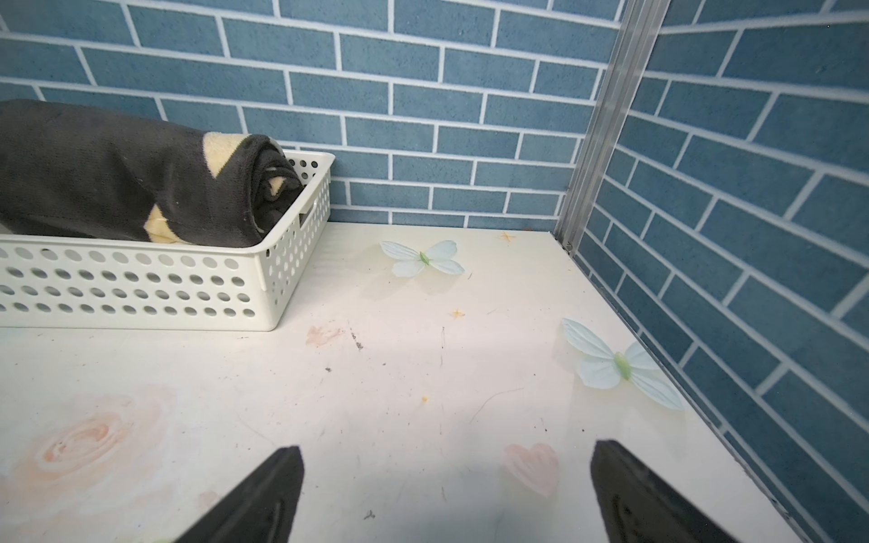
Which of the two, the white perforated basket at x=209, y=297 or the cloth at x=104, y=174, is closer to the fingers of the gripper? the white perforated basket
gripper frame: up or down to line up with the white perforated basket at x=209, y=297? down
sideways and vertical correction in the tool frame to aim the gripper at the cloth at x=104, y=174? left 32.6 cm, up 4.0 cm
